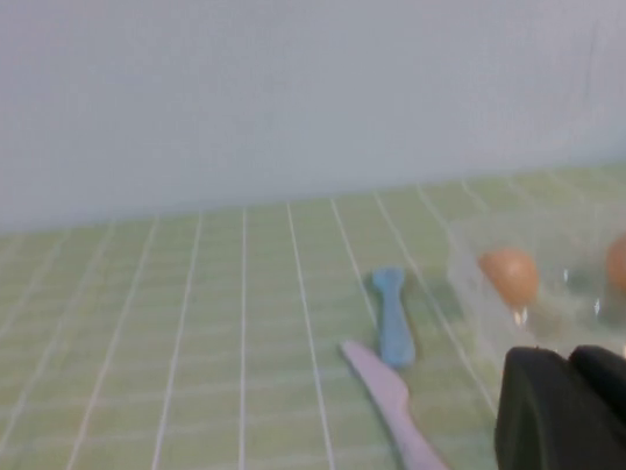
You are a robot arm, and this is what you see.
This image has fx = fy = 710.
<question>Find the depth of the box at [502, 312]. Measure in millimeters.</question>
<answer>366</answer>
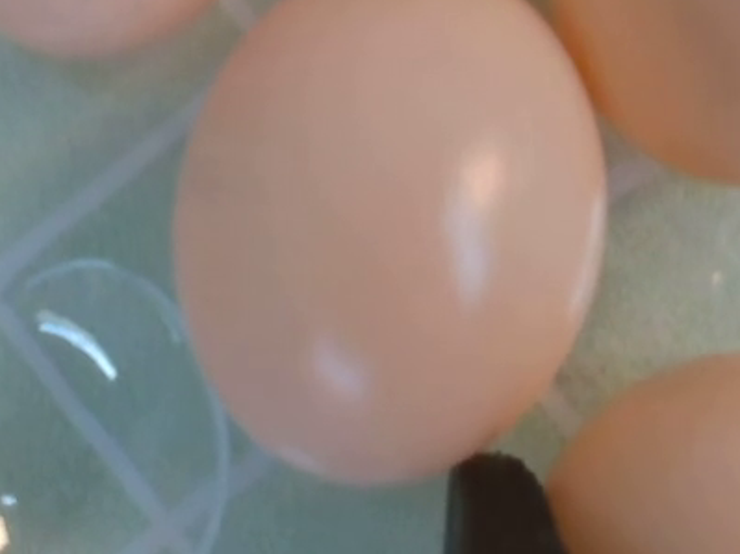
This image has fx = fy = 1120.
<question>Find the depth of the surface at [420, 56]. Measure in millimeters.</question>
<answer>108</answer>
